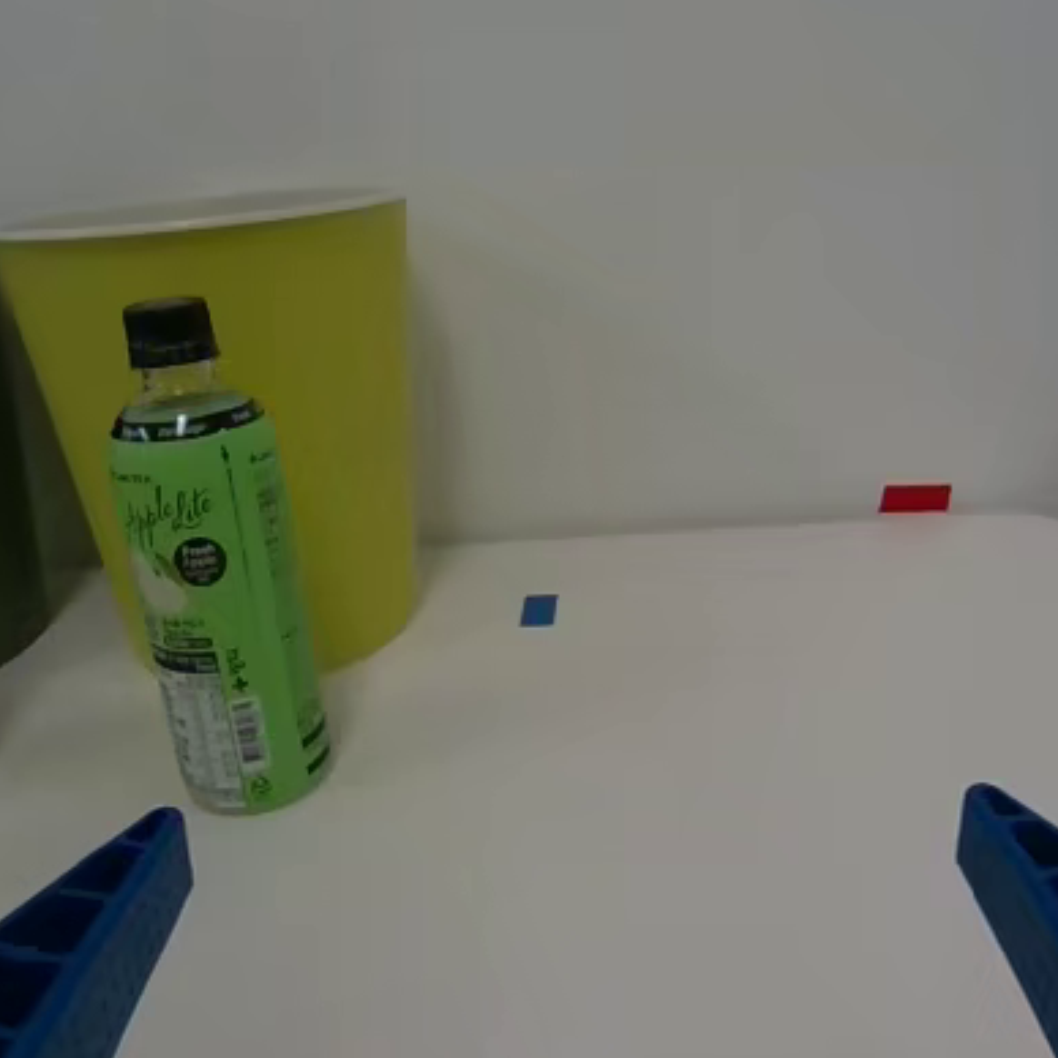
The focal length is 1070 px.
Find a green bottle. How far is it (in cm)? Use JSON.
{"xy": [197, 489], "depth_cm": 38.5}
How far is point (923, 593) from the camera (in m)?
0.596
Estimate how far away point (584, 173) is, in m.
0.610
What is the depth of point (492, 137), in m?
0.602
